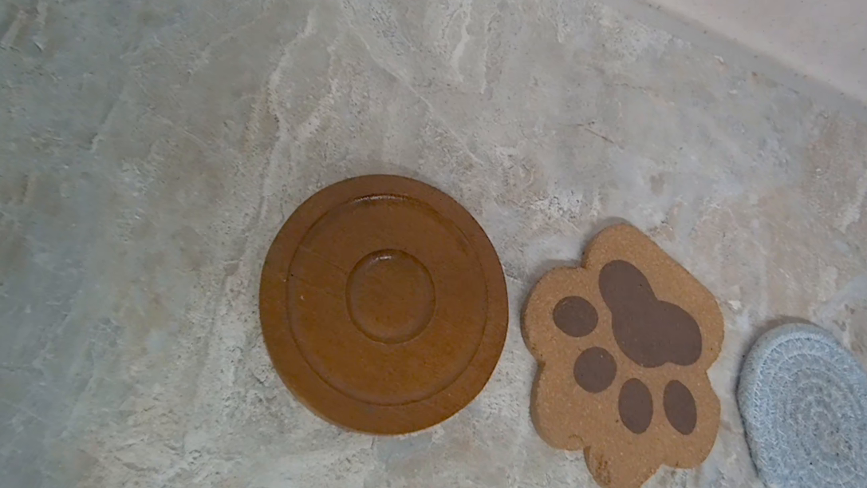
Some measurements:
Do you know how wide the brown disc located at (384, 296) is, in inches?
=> The brown disc located at (384, 296): about 4.2 inches.
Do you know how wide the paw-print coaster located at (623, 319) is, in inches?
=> The paw-print coaster located at (623, 319): about 4.7 inches.
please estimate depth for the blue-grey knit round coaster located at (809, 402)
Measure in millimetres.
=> It's 303 millimetres away.
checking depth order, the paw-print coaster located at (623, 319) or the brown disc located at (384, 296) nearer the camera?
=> That's the brown disc.
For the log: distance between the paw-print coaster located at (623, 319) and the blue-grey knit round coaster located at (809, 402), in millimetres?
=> approx 124 millimetres
